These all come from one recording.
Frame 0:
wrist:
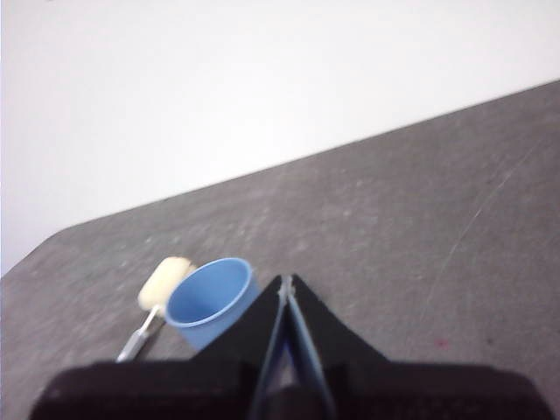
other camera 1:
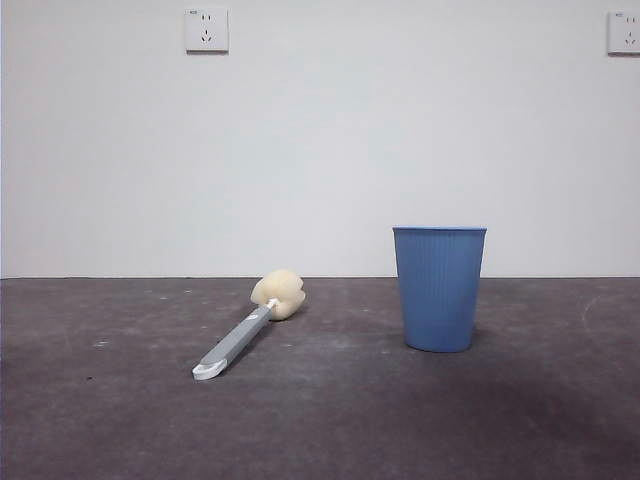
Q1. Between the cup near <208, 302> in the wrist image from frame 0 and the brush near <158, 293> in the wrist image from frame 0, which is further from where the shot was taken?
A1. brush

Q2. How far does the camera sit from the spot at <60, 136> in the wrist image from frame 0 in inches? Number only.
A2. 35.0

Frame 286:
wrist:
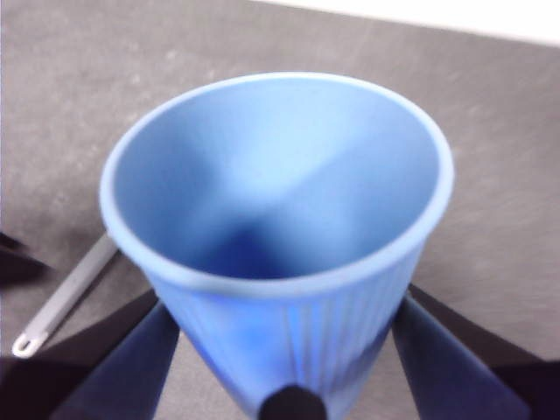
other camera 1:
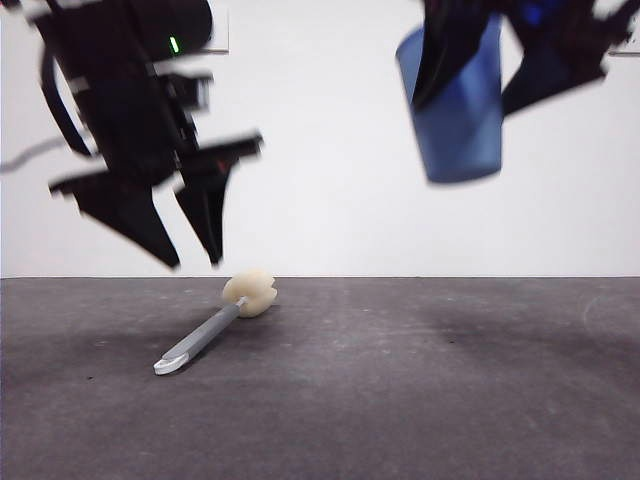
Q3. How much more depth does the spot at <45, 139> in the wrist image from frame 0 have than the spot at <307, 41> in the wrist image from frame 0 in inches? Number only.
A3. 7.8

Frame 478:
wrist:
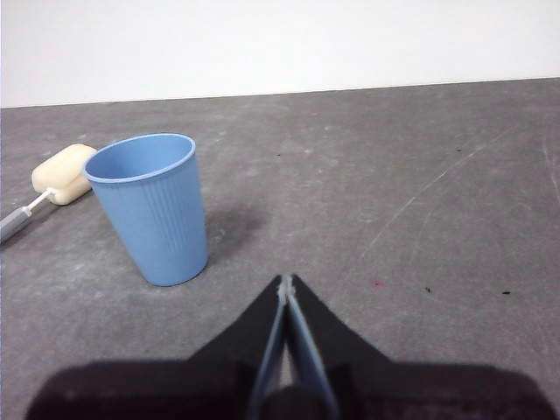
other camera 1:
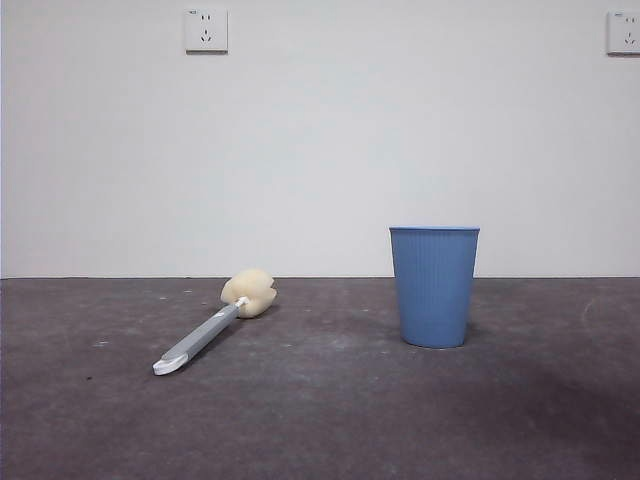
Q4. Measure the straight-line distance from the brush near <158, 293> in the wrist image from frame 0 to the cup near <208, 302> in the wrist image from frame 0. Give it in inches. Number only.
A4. 6.9

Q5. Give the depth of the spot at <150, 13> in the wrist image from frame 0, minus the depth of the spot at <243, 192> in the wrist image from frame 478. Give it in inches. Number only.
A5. 10.8

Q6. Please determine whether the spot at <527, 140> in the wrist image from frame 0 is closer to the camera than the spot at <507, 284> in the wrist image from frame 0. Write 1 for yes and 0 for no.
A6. 0

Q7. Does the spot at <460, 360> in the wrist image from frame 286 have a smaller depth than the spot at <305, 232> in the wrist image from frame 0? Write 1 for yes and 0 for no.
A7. 1

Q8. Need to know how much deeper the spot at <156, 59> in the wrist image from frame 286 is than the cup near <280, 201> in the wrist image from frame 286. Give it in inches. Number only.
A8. 16.5

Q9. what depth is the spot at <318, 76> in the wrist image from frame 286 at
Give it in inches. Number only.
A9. 4.4

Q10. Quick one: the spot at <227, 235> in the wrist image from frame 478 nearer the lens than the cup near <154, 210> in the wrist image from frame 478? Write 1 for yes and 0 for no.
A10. 0

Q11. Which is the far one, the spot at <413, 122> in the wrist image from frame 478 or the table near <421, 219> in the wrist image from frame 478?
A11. spot at <413, 122> in the wrist image from frame 478

